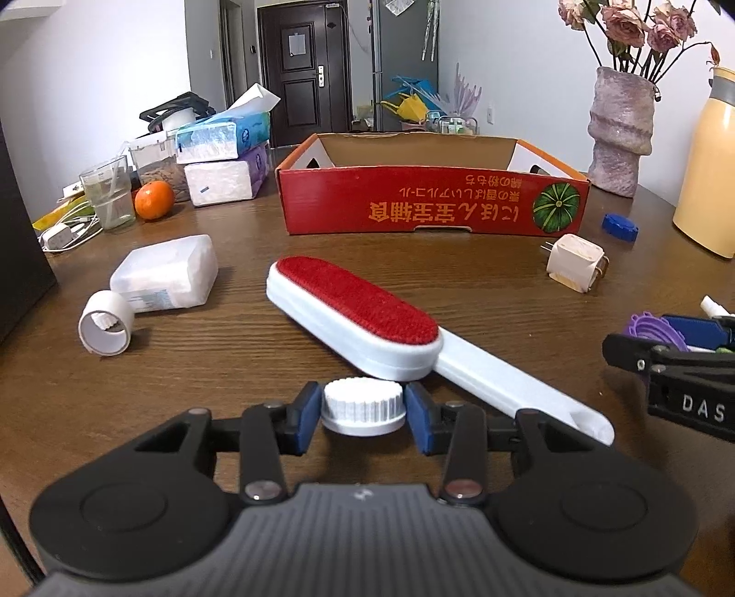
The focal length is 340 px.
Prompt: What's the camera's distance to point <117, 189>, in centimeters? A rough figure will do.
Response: 41 centimeters

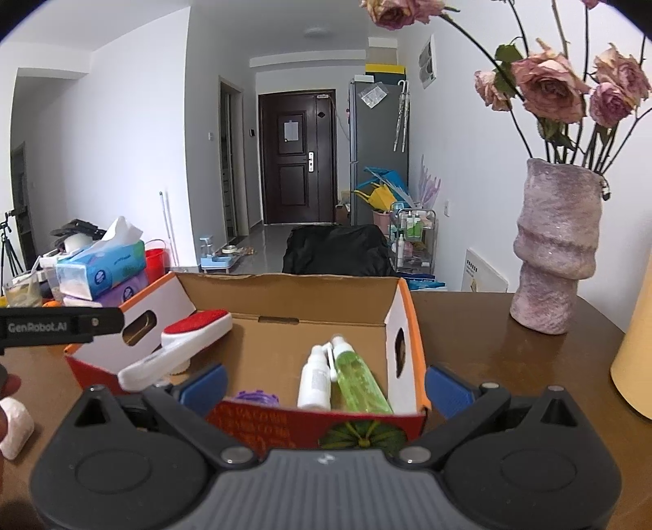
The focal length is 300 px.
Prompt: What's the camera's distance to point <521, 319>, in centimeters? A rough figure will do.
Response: 39 centimeters

